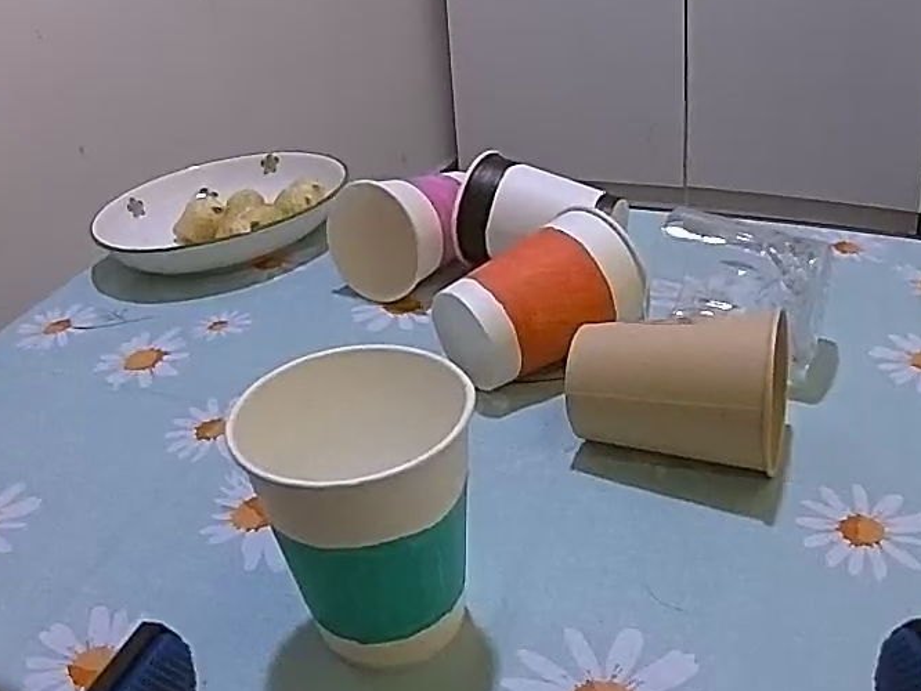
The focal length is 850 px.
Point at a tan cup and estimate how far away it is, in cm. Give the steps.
Location: (696, 389)
Opposite edges: (566, 393), (786, 393)
Size in pixels = 786 - 566 = 220 px
Physical size ≈ 9.1 cm
Distance = focal length × physical size / size in pixels = 850 × 9.1 / 220 = 35.2 cm
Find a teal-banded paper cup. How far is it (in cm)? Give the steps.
Location: (350, 445)
Opposite edges: (338, 652), (353, 347)
Size in pixels = √((353 - 338)² + (652 - 347)²) = 305 px
Physical size ≈ 10.3 cm
Distance = focal length × physical size / size in pixels = 850 × 10.3 / 305 = 28.7 cm
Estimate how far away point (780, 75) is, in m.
1.527
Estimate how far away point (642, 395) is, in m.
0.340
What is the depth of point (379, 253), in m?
0.498
